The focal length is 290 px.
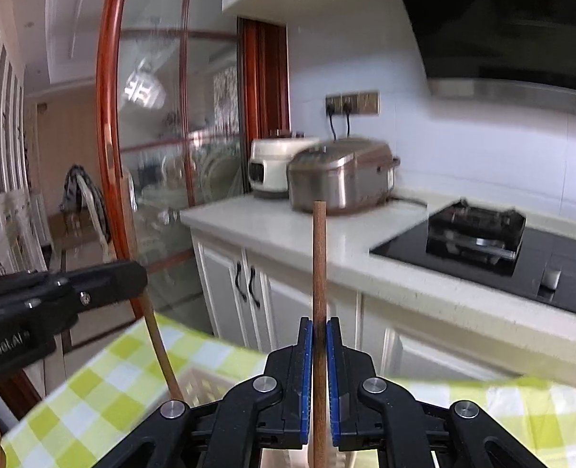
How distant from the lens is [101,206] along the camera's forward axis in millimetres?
1921

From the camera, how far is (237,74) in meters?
1.271

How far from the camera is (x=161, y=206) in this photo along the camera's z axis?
3.802ft

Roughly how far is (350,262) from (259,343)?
1.763 feet

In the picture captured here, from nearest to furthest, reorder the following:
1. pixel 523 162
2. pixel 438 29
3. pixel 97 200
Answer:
1. pixel 438 29
2. pixel 523 162
3. pixel 97 200

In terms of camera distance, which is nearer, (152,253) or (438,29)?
(438,29)

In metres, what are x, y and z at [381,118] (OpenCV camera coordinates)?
(0.334, -0.435, 0.992)

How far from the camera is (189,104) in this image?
114.6 cm

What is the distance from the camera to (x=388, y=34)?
2.795 feet

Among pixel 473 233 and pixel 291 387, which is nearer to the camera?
pixel 291 387

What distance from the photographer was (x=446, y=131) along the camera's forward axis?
0.825m

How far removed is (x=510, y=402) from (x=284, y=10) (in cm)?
144.4

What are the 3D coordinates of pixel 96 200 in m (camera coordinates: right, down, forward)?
(-1.425, -0.273, 1.837)

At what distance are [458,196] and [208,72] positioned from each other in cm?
115.6

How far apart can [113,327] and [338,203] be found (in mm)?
1841

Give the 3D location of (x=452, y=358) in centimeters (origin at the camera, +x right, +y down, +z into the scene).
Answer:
(27.6, 20.9, 40.8)

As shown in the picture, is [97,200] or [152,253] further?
[97,200]

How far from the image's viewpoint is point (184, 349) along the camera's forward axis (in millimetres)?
454

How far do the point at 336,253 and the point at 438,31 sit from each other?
66.5 centimetres

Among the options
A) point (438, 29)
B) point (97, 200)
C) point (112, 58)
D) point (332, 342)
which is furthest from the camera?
point (97, 200)

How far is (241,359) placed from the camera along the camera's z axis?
42.8cm

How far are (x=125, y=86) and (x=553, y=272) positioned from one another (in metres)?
1.378

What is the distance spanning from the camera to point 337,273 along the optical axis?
52.8 centimetres
